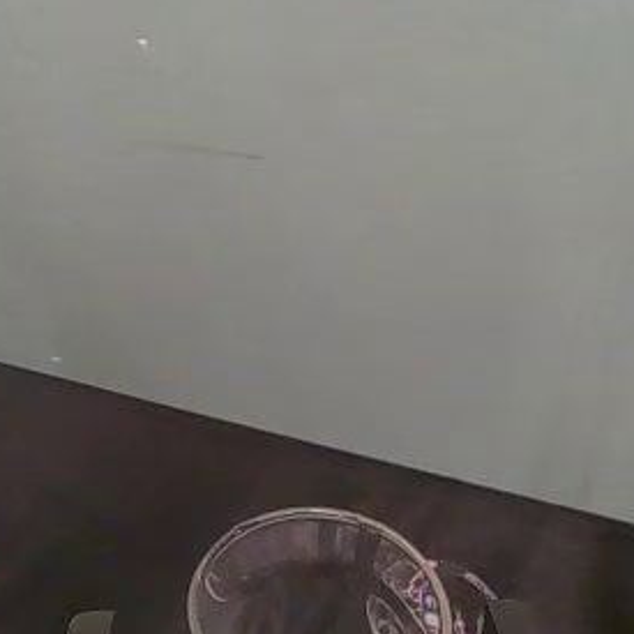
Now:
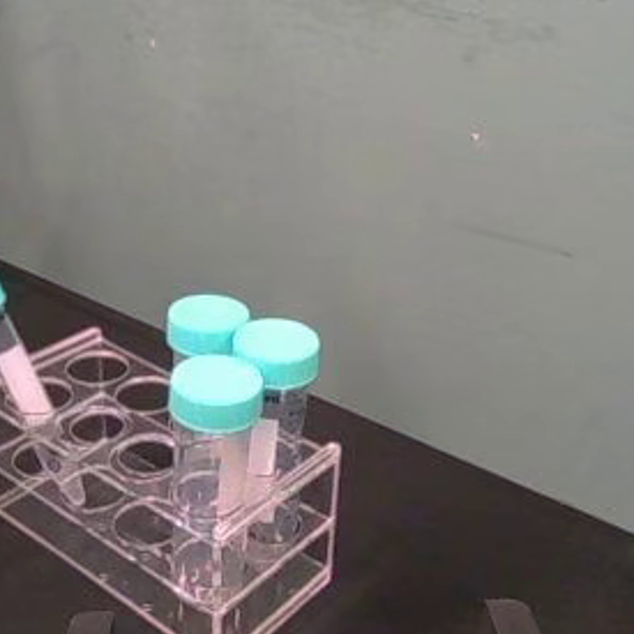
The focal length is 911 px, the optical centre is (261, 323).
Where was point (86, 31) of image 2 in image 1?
out of view
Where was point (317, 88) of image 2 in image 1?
out of view
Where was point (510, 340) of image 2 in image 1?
[216, 254]
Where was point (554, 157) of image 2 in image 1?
[224, 56]
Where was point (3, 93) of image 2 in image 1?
out of view
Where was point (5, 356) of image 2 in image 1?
out of view
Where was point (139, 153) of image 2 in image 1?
out of view
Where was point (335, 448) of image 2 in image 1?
out of view
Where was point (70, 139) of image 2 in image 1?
out of view
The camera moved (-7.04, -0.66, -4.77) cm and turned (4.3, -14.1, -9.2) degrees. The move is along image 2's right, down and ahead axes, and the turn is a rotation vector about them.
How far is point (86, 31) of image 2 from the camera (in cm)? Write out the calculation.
In image 1: out of view, so can't triangulate
Depth ≈ 106.6 cm
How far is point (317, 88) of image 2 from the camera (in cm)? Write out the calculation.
In image 1: out of view, so can't triangulate
Depth ≈ 89.8 cm
